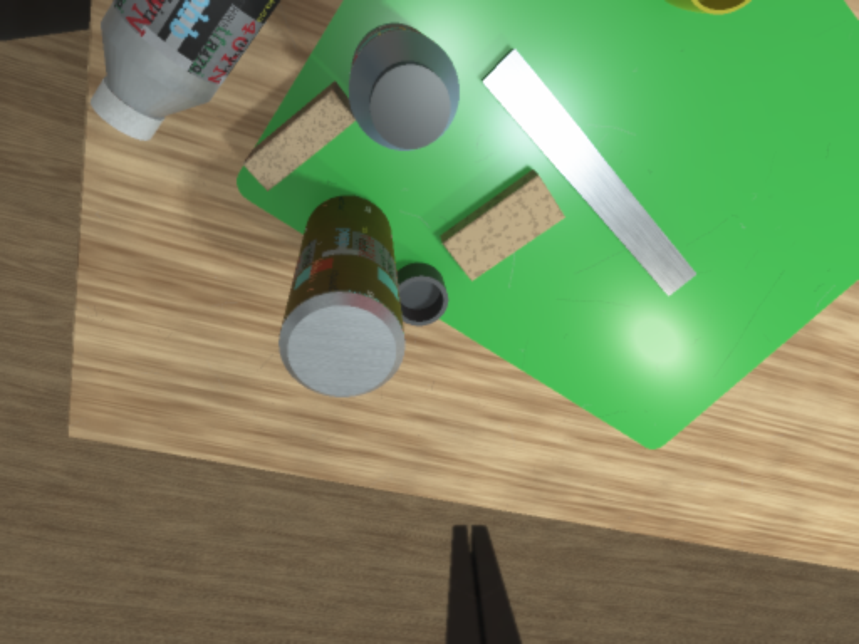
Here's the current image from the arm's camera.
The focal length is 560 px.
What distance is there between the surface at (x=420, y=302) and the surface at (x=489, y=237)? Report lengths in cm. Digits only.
6.5

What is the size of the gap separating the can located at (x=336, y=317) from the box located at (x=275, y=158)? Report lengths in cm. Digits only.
2.8

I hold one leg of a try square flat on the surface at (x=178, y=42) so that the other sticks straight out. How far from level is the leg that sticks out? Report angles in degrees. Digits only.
76

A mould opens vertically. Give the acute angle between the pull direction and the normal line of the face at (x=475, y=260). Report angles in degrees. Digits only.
0

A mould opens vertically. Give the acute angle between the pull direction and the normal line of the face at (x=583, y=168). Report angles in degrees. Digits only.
0

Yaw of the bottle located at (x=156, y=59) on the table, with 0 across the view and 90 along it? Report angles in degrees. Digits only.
47

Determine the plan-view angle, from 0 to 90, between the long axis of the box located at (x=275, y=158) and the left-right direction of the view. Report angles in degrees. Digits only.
36

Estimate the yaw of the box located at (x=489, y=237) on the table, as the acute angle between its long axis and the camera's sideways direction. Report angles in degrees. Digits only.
36

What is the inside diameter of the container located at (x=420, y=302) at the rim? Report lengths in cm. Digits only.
2.9

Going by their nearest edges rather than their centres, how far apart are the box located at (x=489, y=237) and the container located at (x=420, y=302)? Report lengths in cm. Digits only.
1.5

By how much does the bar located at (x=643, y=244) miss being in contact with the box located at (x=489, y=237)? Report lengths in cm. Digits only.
1.1

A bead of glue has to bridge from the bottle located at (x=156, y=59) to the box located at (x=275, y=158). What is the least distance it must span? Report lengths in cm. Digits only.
3.1

